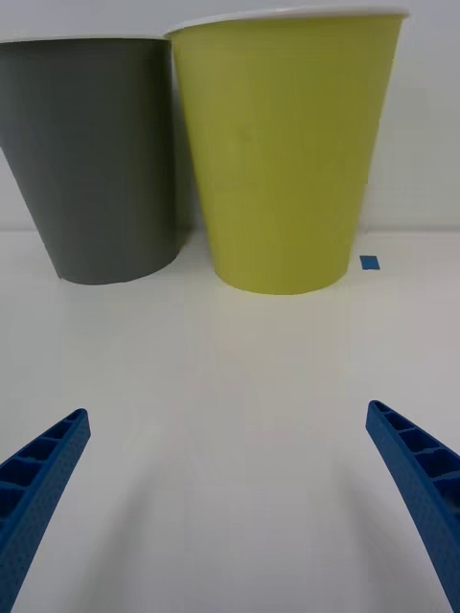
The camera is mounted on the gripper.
Estimate, in the real 3D scene, the distance from the gray bin located at (96, 163) to the light green bin located at (283, 153). Use inches. Digits only.

6.9

depth from camera for the gray bin located at (96, 163)
Use inches. Digits only.

13.8

For this image, is the camera closer to the spot at pixel (311, 260) or not, when compared with the light green bin located at (283, 153)? Reply YES or NO.

NO.

Which one is farther, camera-wise: the spot at pixel (32, 377) or the spot at pixel (189, 196)?

spot at pixel (189, 196)

Quick one: depth of the spot at pixel (276, 153)? Use inches. Digits only.

11.8

